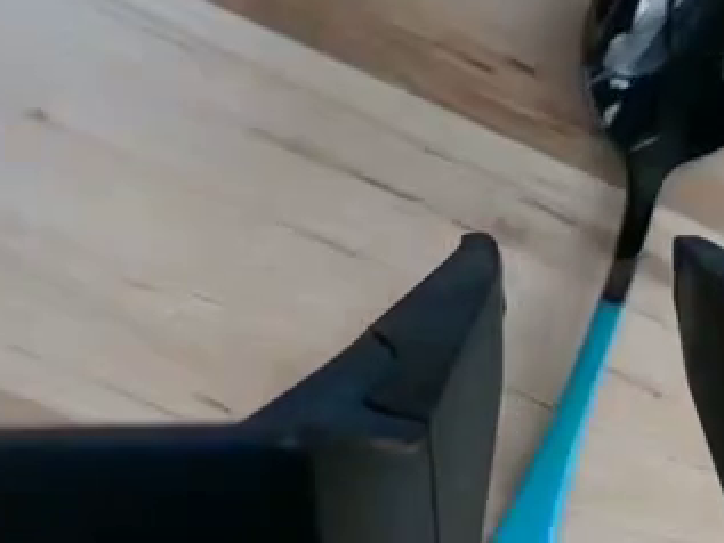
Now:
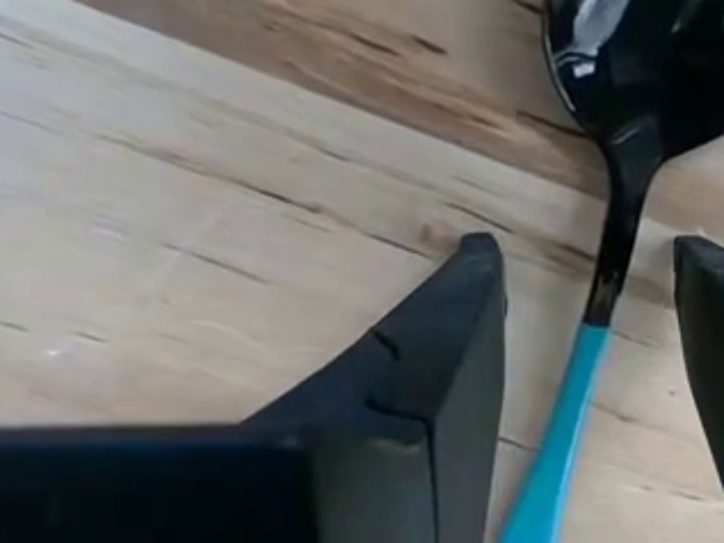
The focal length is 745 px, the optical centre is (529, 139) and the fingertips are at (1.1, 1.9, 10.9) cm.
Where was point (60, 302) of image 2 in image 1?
[185, 266]
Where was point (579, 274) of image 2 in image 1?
[606, 255]
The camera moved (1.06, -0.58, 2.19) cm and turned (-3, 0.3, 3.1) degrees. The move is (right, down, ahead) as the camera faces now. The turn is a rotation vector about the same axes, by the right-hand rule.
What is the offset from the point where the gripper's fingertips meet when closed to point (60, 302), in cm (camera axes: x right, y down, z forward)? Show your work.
Same point in image 1: (185, 266)
Lens distortion: small
Without the rotation = (185, 266) rotated by (3, -0.3, -3.1) degrees = (189, 245)
Shift in x = 189 − 60 = 129 px
Pixels from centre = 189 − 529 = -340 px
Depth = (focal length × move right − pixels from centre × move ahead) ÷ shift = (745 × 1.06 − (-340) × 2.19) ÷ 129 = (789.7 − (-744.6)) ÷ 129 = 1534.3 ÷ 129 = 11.9 cm
Right of the camera = (x − centre x) × depth ÷ focal length = (60 − 529) × 11.9 ÷ 745 = -7.5 cm
Down from the camera = (y − centre y) × depth ÷ focal length = (302 − 139) × 11.9 ÷ 745 = 2.6 cm
From the fingertips = (right, down, depth) − fingertips = (-7.5, 2.6, 11.9) − (1.1, 1.9, 10.9) = (-8.6, 0.7, 1.0) cm
Between the fingers? no
